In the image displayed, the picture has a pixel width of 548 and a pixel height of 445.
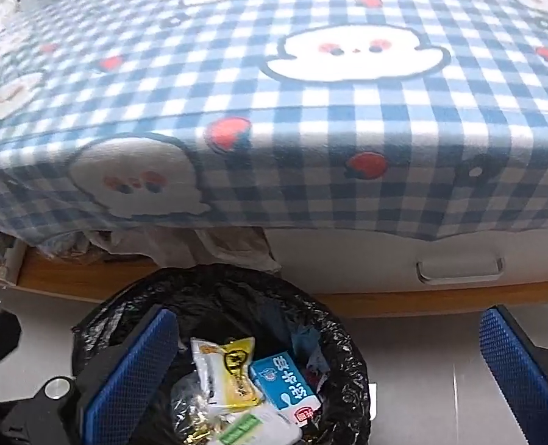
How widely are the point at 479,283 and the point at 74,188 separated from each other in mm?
445

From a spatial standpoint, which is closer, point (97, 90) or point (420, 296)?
point (97, 90)

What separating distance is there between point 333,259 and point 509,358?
297mm

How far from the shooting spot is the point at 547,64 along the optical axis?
209mm

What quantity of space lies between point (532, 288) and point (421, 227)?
0.955 ft

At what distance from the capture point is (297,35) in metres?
0.254

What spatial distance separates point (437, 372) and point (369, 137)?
489 millimetres

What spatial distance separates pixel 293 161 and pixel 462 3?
0.774ft

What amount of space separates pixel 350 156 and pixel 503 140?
0.088 metres

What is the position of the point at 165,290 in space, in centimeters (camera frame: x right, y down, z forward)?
(-11.7, 7.2, 38.7)

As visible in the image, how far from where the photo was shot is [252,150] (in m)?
0.206

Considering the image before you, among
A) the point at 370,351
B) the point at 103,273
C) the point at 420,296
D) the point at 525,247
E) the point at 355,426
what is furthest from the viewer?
the point at 370,351

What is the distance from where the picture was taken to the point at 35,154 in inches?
9.13

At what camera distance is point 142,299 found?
1.253 ft

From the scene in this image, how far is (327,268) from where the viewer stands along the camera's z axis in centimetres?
39.6

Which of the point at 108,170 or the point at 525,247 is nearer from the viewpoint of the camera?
the point at 108,170

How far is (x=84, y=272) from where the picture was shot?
52.9 centimetres

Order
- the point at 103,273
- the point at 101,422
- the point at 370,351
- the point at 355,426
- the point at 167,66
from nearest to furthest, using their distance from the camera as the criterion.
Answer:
the point at 101,422, the point at 167,66, the point at 355,426, the point at 103,273, the point at 370,351

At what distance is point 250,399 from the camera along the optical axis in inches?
17.51

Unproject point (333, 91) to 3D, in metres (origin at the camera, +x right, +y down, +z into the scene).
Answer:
(0.034, -0.078, 0.212)

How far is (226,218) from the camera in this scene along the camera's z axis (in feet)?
0.874

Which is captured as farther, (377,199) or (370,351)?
(370,351)

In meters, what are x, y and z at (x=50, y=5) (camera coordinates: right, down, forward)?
(-0.372, -0.329, 0.445)
